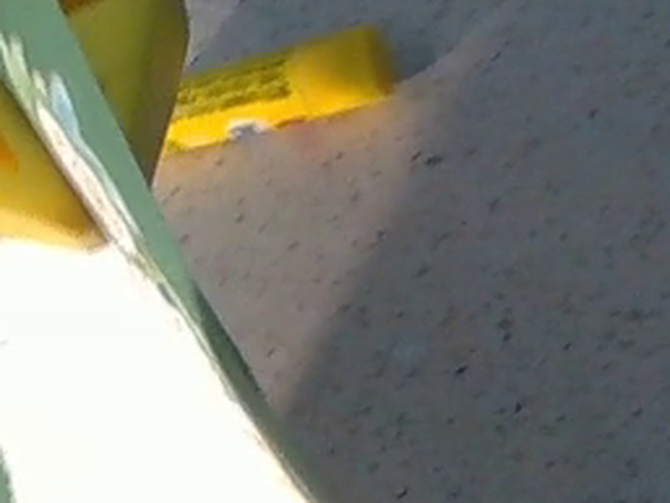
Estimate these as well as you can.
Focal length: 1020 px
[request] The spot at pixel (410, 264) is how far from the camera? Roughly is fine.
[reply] Around 13 in.
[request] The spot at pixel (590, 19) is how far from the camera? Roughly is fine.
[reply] Around 13 in.
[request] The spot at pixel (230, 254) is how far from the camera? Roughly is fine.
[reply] Around 14 in.
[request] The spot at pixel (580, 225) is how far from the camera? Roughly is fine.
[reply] Around 12 in.
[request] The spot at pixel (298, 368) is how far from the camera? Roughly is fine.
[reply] Around 13 in.
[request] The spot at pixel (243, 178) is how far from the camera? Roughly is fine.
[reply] Around 14 in.
